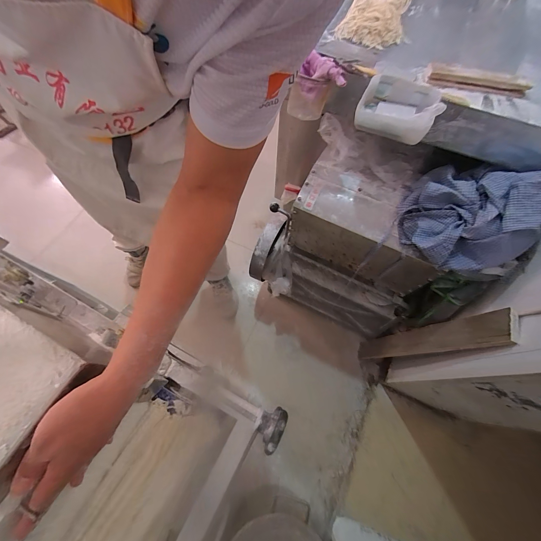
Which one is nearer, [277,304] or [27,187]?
[277,304]

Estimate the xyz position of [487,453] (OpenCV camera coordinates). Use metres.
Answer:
(0.973, 0.820, 1.160)

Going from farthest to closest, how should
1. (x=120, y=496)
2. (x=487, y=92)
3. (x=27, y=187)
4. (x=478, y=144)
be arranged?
1. (x=27, y=187)
2. (x=487, y=92)
3. (x=478, y=144)
4. (x=120, y=496)

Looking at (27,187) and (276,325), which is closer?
(276,325)

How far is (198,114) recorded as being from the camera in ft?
0.82

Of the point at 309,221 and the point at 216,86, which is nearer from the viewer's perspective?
the point at 216,86

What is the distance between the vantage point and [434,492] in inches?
39.36

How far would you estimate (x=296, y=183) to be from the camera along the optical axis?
1.21 meters

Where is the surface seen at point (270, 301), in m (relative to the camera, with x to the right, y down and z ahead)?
(0.001, 0.155, 1.309)

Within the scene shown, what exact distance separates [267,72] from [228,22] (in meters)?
0.04

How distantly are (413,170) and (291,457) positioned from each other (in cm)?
114.3

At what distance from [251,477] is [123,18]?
1304 millimetres

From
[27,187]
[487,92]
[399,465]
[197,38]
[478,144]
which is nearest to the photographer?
[197,38]

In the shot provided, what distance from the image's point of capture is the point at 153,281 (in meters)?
0.30

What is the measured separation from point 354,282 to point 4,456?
940mm

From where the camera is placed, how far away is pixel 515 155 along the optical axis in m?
0.57

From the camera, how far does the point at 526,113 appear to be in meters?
0.73

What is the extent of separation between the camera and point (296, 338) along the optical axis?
1250mm

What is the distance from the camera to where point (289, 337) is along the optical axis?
1.25m

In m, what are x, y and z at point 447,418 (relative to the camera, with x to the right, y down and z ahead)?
(0.739, 0.617, 1.078)

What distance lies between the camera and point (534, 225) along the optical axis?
0.53 metres

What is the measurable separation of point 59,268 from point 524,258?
6.443 feet

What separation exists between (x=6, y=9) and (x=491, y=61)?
1.12 m
